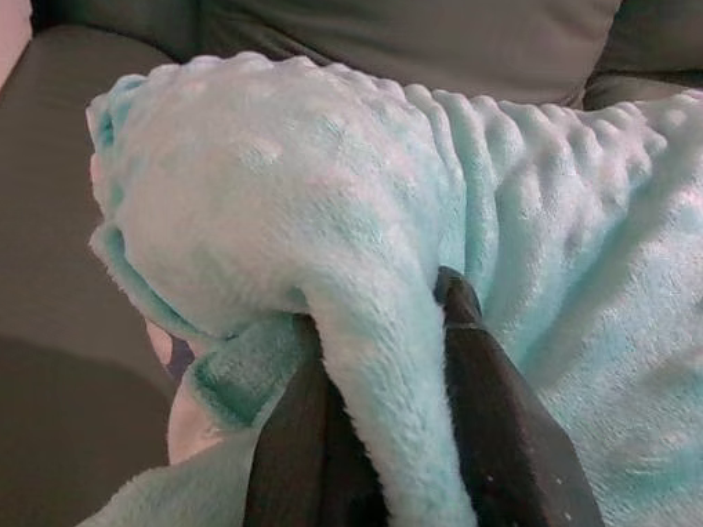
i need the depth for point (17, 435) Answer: 29.3 cm.
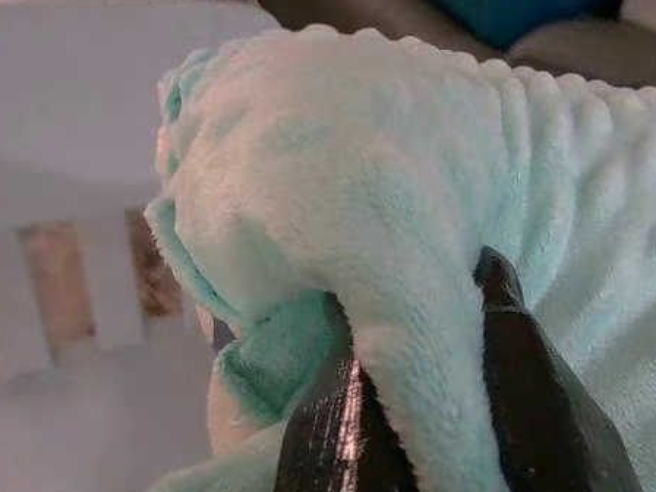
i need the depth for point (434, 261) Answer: 6.8 cm.
